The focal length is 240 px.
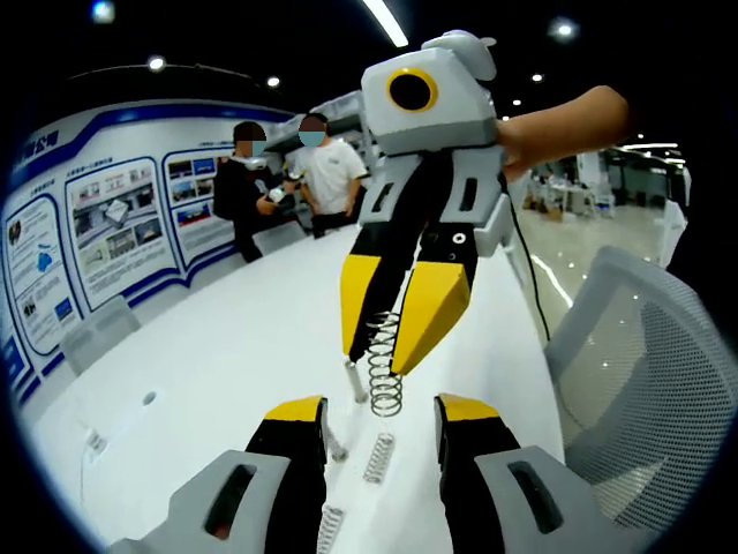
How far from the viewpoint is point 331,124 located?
6.904ft

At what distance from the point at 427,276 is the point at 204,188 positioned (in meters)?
2.561

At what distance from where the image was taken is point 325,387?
11.60 inches

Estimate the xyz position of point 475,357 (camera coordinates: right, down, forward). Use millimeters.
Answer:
(132, 99, 295)

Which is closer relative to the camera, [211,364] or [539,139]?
[539,139]

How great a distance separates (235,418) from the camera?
0.247m

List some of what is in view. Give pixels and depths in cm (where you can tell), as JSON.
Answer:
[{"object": "spring", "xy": [383, 367]}, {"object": "mesh chair", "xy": [646, 382]}, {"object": "thin metal pin", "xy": [354, 382], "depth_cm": 25.1}]

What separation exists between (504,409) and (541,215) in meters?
5.636

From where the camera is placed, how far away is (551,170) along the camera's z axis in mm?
4215

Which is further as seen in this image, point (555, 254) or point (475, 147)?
point (555, 254)

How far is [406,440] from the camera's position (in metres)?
0.204

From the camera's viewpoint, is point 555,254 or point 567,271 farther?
point 555,254

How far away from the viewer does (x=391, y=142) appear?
0.138m

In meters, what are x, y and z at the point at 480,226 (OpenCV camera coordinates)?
(0.045, -0.024, 0.098)

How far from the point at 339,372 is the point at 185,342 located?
17.70 inches

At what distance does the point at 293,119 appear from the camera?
2133mm

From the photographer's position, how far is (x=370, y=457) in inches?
7.43

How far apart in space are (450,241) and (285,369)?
0.328 meters
